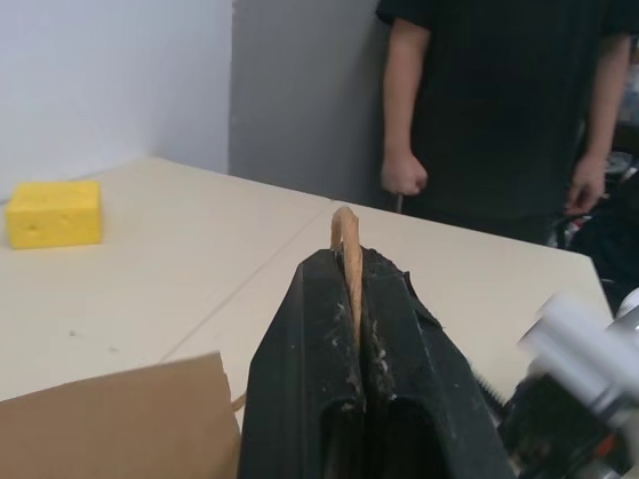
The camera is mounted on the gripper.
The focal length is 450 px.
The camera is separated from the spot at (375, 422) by 0.060m.
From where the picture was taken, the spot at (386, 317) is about 0.069m away.
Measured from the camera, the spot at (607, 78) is 0.892m away.
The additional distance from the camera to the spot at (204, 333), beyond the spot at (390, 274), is 0.350m.
